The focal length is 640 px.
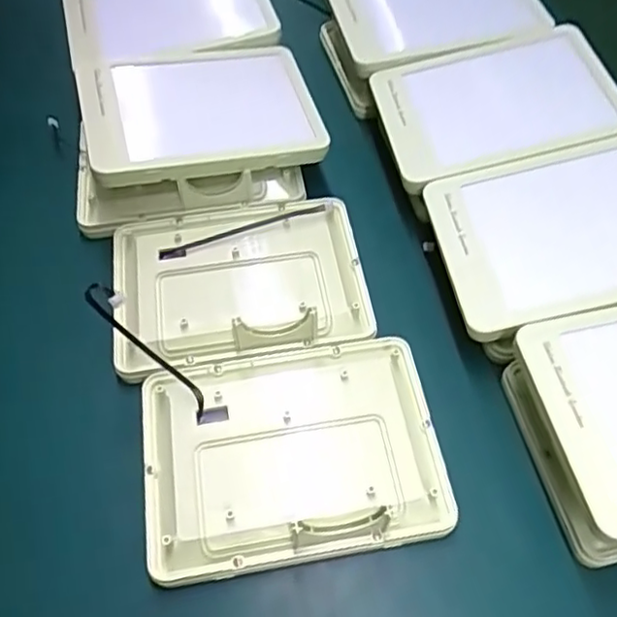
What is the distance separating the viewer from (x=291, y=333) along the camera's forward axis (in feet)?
1.072

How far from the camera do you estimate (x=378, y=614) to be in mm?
268

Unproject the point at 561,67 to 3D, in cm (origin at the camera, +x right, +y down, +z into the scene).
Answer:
(16.4, -15.7, 41.6)

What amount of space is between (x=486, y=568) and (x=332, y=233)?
0.630 feet

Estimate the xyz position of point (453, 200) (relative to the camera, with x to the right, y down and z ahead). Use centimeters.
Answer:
(7.9, -5.9, 34.9)

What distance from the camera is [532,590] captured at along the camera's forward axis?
0.275 meters

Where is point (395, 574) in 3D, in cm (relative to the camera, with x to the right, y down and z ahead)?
(3.8, 11.6, 27.9)

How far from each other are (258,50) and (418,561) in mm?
320

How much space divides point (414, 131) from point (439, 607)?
0.264 metres

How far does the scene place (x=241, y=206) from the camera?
0.381 metres

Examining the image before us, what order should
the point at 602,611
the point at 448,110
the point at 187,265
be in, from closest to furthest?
1. the point at 602,611
2. the point at 187,265
3. the point at 448,110

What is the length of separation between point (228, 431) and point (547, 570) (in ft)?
0.504

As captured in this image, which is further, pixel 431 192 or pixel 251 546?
pixel 431 192

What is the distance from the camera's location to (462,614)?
0.268 m

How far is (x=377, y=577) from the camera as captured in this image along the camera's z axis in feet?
0.912

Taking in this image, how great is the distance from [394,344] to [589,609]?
14.4cm

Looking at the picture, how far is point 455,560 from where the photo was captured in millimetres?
284

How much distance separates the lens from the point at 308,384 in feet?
1.023

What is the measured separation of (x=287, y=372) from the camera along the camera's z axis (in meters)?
0.319

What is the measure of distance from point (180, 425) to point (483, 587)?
0.152m

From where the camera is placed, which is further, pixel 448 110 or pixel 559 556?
pixel 448 110

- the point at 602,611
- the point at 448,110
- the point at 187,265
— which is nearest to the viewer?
the point at 602,611

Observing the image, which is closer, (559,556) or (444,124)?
(559,556)
